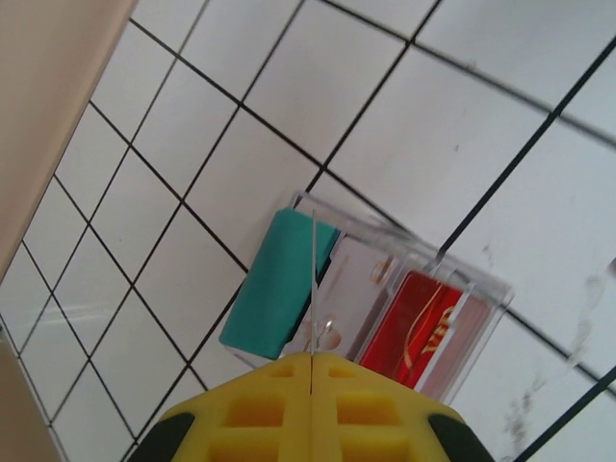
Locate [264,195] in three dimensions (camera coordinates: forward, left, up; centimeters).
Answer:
(29.5, 3.2, 2.9)

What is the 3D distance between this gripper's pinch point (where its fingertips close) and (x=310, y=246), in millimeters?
117

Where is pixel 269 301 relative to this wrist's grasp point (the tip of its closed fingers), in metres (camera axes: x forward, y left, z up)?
(0.120, 0.022, -0.004)

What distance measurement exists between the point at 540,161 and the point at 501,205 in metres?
0.030

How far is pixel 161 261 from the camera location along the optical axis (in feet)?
1.133

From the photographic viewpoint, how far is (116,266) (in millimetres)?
376

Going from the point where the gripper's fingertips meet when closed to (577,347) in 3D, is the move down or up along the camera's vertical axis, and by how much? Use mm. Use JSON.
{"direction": "down", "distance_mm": 24}

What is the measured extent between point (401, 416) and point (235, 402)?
3.0 cm

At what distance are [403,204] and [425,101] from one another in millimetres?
66

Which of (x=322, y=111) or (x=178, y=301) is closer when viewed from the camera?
(x=322, y=111)

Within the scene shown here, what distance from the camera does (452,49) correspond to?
9.19 inches

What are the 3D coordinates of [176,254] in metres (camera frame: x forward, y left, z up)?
(0.336, 0.115, -0.019)

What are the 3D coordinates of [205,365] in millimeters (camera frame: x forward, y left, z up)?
(310, 82, -108)

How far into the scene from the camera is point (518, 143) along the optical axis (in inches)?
8.34

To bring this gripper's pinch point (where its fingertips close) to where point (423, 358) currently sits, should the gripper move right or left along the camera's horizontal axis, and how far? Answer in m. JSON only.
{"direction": "right", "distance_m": 0.057}

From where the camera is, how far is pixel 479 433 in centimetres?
20.9

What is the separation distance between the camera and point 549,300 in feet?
0.652

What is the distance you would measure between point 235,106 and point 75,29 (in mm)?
234

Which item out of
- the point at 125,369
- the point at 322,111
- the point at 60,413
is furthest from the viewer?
the point at 60,413

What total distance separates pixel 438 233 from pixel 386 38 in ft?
0.449

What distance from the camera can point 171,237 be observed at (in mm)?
341

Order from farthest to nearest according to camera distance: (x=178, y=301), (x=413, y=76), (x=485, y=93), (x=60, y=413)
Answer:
1. (x=60, y=413)
2. (x=178, y=301)
3. (x=413, y=76)
4. (x=485, y=93)

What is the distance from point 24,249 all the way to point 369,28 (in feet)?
1.548

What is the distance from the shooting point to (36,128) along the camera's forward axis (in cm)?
43.7

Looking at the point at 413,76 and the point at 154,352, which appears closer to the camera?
the point at 413,76

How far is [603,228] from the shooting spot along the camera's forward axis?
0.623ft

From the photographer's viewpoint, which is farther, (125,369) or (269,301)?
(125,369)
